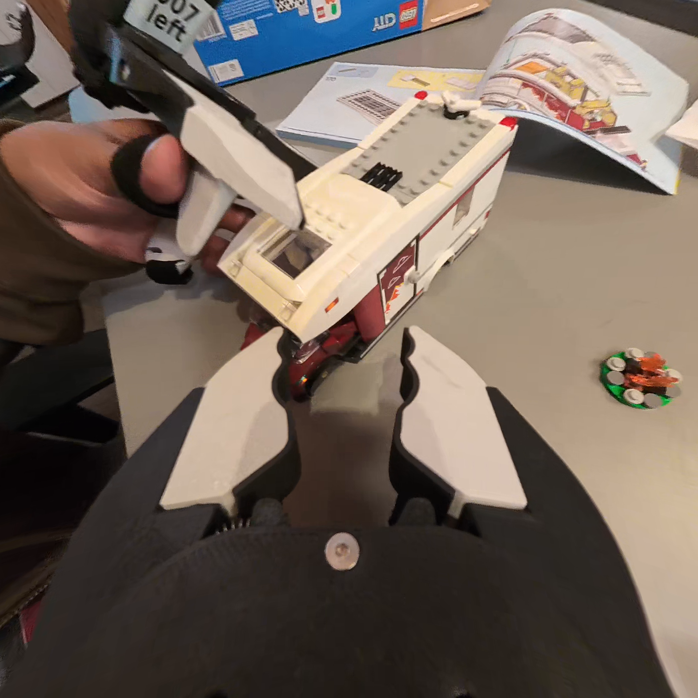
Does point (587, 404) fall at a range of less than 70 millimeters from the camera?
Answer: no
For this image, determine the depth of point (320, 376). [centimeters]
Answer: roughly 16.7 centimeters
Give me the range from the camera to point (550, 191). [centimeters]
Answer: roughly 21.9 centimeters
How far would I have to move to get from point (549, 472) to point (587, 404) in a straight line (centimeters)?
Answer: roughly 12.6 centimeters
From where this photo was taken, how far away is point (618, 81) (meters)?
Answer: roughly 0.213 meters
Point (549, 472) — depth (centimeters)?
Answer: roughly 6.7 centimeters
